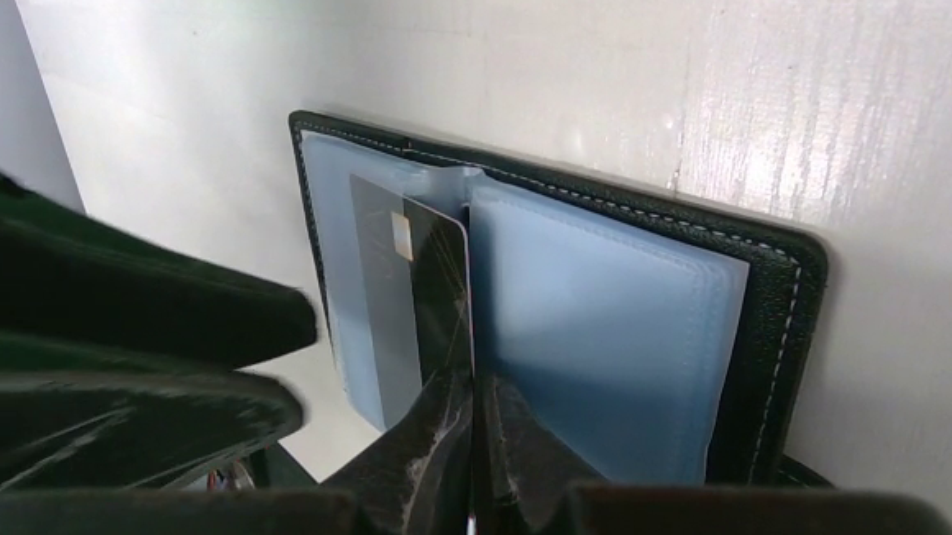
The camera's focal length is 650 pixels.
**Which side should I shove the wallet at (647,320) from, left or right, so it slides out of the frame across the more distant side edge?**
right

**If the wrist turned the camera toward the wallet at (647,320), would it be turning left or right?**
right

